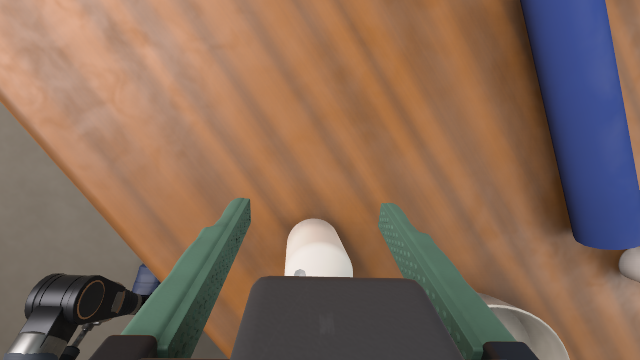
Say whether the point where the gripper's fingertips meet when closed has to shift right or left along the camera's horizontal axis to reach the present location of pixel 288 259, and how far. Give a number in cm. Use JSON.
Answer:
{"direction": "left", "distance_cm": 2.5}

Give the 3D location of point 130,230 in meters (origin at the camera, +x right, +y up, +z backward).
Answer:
(-0.207, -0.055, -0.290)

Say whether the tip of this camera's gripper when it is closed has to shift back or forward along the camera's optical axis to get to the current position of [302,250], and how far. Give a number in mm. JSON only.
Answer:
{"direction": "forward", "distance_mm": 55}

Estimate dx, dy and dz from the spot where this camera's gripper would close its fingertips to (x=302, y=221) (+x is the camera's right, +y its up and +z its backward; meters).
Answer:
(-0.017, -0.026, -0.133)

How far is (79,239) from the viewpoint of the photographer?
1.03 meters

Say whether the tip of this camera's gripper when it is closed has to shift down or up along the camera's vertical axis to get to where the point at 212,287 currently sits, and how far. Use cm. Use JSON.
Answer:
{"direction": "down", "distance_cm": 2.0}

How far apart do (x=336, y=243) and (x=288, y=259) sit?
0.04 meters

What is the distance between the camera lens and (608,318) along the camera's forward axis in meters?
0.36

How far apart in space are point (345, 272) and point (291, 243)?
0.07 m

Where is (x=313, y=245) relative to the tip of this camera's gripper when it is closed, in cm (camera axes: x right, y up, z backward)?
(-0.3, -3.4, -5.6)

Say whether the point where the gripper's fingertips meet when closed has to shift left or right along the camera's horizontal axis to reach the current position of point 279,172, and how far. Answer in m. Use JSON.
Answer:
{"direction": "left", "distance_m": 0.043}

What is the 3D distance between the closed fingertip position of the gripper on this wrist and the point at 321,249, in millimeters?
64

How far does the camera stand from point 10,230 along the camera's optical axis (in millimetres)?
1004

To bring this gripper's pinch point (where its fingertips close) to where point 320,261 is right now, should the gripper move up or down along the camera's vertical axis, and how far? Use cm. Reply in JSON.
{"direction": "down", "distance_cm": 4.4}

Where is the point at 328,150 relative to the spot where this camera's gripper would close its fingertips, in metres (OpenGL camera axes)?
(0.012, 0.054, -0.132)

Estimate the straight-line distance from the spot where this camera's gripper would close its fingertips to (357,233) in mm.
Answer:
161

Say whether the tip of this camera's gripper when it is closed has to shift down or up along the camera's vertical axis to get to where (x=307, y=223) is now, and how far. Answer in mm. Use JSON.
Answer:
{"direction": "down", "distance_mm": 26}

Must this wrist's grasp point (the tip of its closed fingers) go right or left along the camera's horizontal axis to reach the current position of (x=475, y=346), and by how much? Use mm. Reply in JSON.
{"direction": "right", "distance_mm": 45}

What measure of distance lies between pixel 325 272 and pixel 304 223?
93 millimetres

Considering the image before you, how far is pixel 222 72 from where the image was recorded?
279 mm
